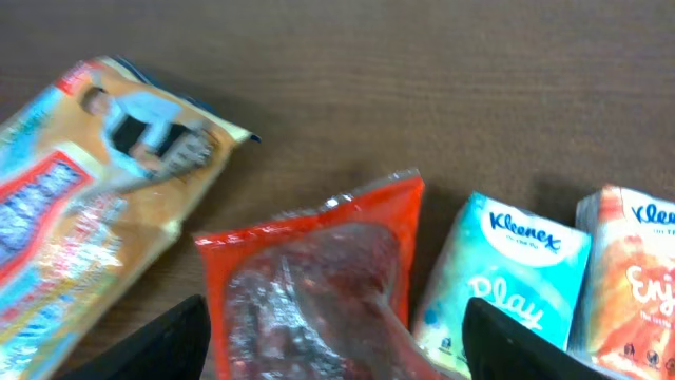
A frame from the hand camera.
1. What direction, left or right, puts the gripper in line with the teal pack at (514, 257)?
Right, I think.
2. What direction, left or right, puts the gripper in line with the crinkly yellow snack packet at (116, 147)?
Left, I think.
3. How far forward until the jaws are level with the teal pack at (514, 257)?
4.1 centimeters.
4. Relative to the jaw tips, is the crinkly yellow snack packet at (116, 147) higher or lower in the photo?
The crinkly yellow snack packet at (116, 147) is higher in the photo.
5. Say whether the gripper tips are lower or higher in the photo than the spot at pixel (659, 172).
The gripper tips are lower in the photo.
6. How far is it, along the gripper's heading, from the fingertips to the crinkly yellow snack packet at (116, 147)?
Roughly 9.9 centimeters ahead of the tips.
